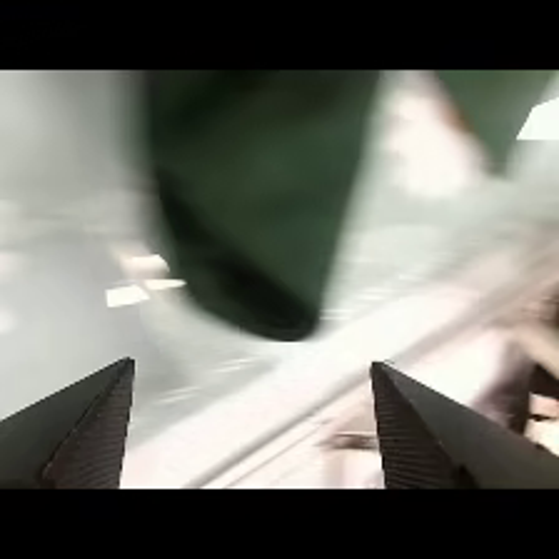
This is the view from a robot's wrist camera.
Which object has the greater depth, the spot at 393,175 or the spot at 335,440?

the spot at 335,440

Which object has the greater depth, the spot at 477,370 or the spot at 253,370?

the spot at 477,370

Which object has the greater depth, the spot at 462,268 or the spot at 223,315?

the spot at 462,268

